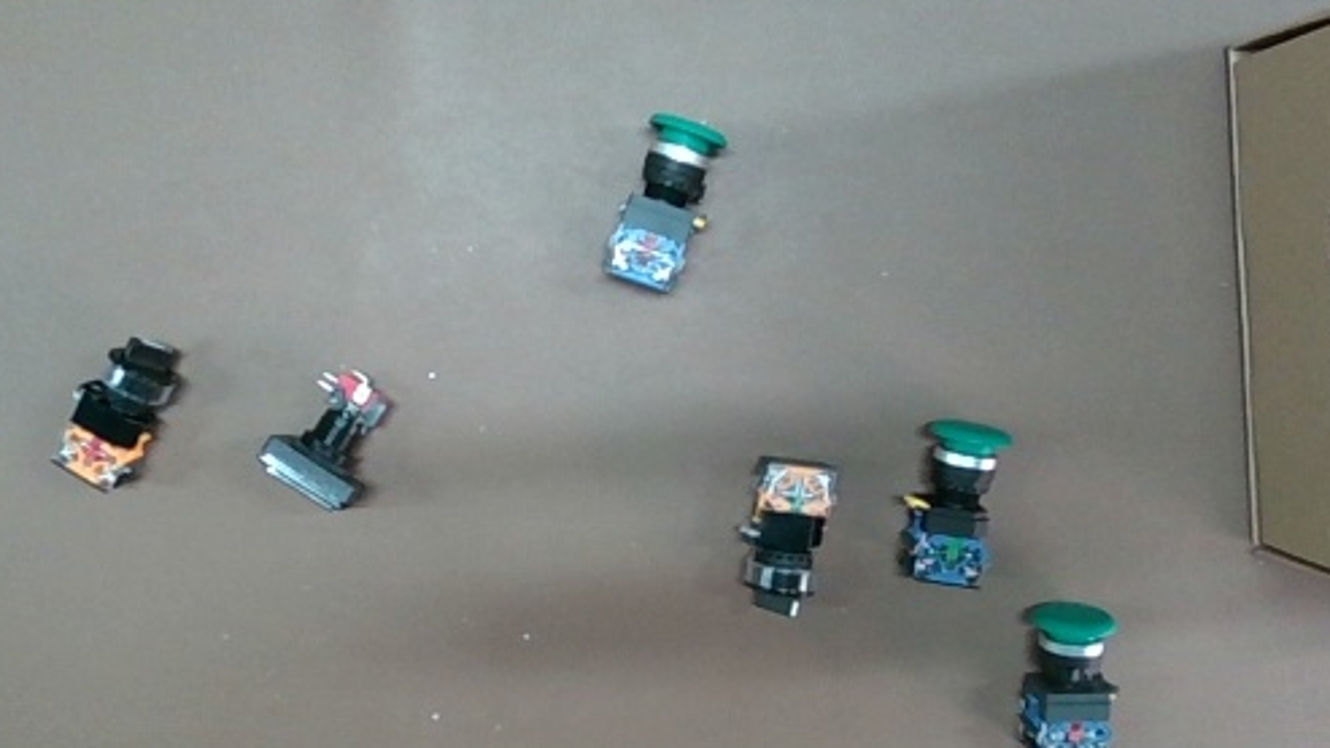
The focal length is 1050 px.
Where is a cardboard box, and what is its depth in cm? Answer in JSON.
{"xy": [1315, 317], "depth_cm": 44.8}
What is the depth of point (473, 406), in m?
0.535
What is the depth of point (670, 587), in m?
0.544
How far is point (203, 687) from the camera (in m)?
0.571
